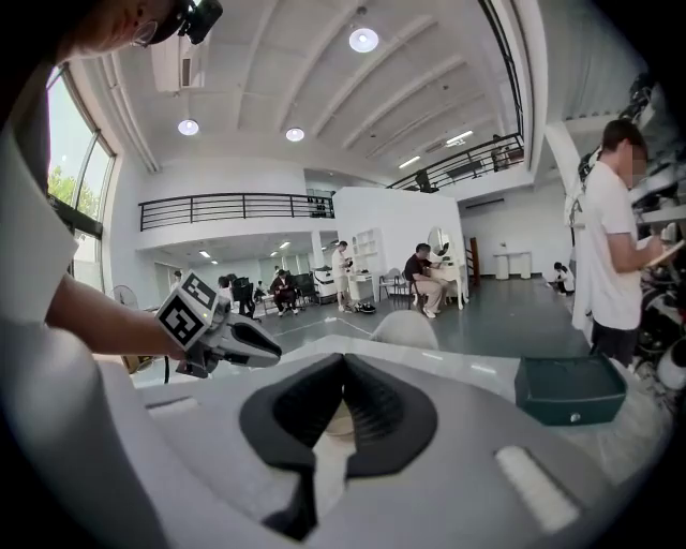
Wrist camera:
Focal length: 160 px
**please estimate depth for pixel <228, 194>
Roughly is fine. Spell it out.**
three hundred ninety-six centimetres

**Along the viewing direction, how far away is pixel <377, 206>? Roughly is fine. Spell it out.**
four hundred twenty-seven centimetres

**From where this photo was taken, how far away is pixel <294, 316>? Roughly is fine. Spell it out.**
three hundred eighty-eight centimetres

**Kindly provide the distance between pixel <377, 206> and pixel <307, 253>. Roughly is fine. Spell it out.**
four hundred fifty-eight centimetres

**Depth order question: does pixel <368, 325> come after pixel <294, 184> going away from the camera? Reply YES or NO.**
NO

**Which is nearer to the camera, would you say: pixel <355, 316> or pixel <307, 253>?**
pixel <355, 316>

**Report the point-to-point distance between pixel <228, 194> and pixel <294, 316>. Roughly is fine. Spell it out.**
four hundred eleven centimetres

